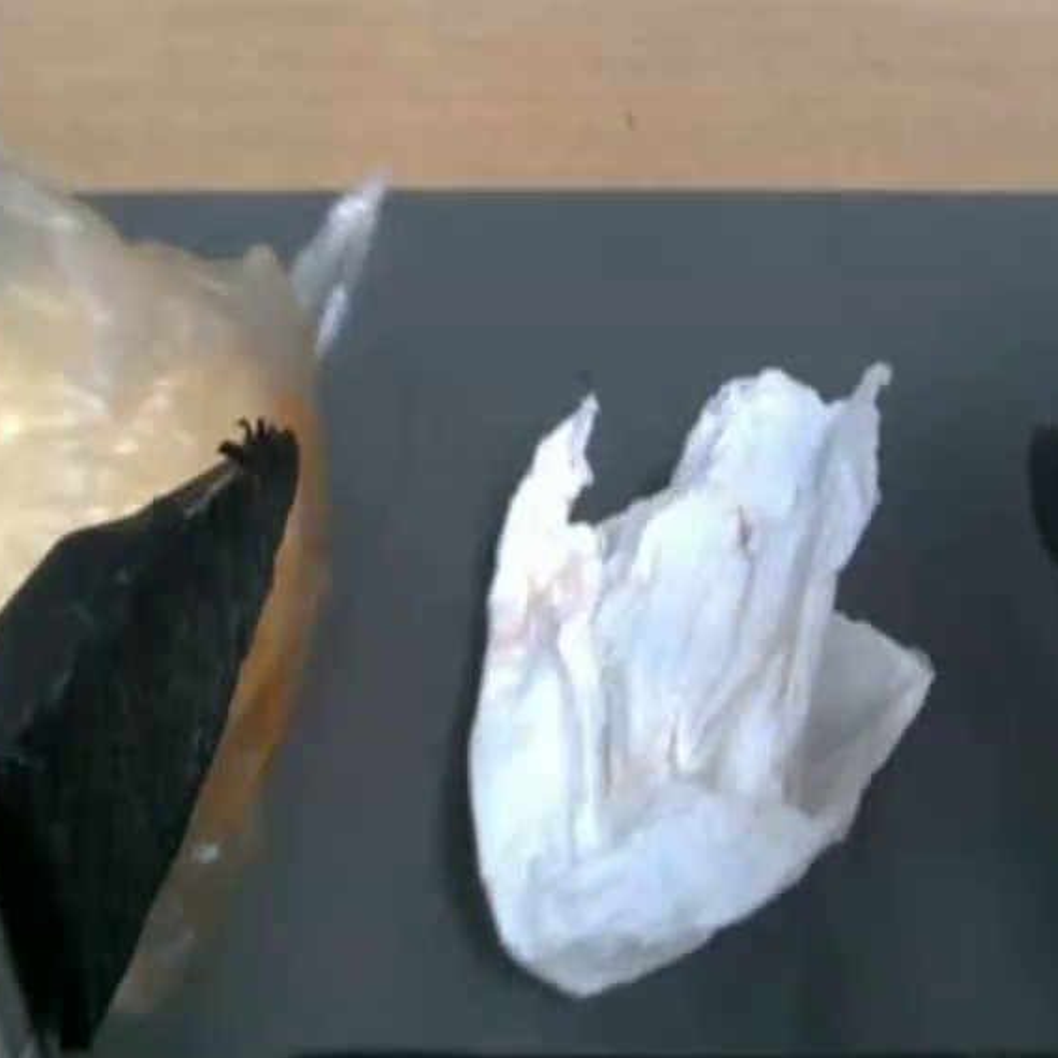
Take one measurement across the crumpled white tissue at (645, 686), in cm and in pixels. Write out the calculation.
Real size ≈ 7.9 cm
Opposite edges: (476, 711), (912, 649)
Apparent size = √((912 − 476)² + (711 − 649)²) = 440 px
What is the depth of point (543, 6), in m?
0.32
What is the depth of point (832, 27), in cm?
33.6
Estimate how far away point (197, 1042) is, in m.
0.14
